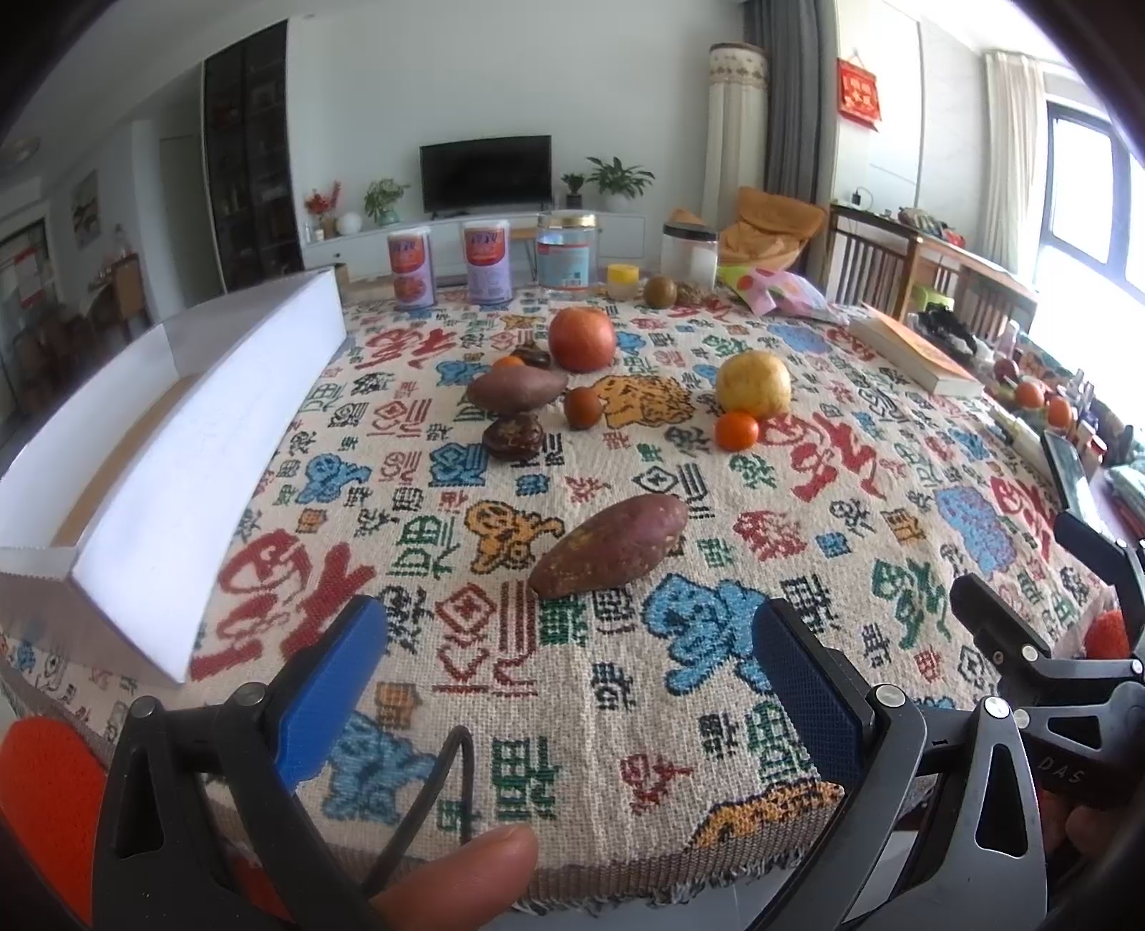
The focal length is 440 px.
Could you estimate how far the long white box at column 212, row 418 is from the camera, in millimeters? Maybe 230 mm.
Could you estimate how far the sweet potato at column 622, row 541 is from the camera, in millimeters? Maybe 211 mm.
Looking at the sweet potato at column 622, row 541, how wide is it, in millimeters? 37 mm
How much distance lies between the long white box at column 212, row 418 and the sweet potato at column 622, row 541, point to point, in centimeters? Somewhere around 27.9 cm.
